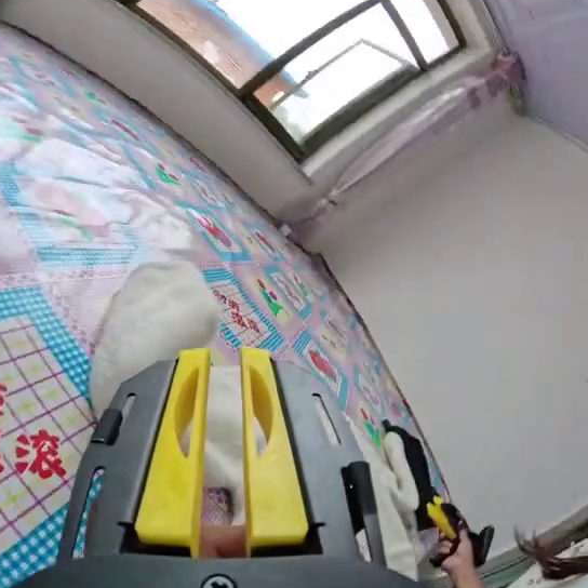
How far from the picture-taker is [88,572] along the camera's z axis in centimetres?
3.0

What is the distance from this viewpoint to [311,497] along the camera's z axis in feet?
0.207

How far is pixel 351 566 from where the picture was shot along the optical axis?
43mm

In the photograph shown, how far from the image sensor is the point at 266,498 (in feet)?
0.201

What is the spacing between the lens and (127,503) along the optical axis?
51 mm

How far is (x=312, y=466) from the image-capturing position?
0.236 feet

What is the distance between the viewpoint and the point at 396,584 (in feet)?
0.131

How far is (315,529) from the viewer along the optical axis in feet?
0.185

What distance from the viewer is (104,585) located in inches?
1.14
